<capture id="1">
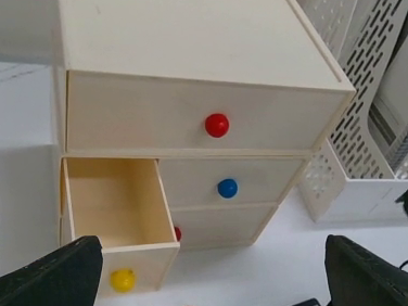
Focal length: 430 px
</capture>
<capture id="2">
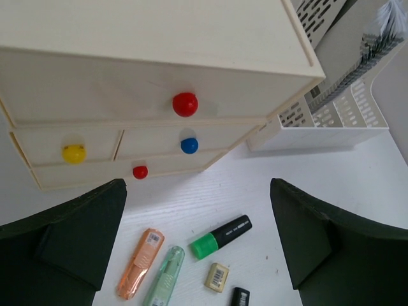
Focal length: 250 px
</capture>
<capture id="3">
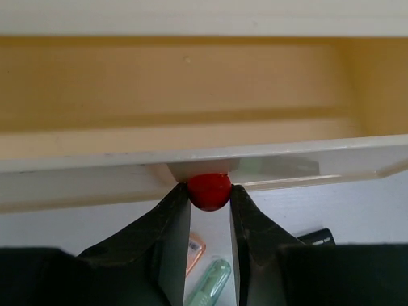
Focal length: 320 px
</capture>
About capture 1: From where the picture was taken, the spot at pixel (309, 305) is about 0.460 m away.
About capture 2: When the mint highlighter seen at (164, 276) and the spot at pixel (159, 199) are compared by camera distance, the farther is the spot at pixel (159, 199).
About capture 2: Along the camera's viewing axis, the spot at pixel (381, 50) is 0.330 m out.
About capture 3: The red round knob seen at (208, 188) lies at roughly 0.129 m from the camera.
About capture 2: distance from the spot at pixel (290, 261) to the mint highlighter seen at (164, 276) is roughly 0.236 m
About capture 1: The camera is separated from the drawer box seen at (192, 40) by 0.337 m.
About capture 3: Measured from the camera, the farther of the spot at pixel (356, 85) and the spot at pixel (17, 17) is the spot at pixel (356, 85).
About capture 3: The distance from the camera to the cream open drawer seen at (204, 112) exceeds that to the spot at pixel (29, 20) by 0.070 m.
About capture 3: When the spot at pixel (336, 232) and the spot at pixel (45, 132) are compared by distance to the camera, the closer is the spot at pixel (45, 132).
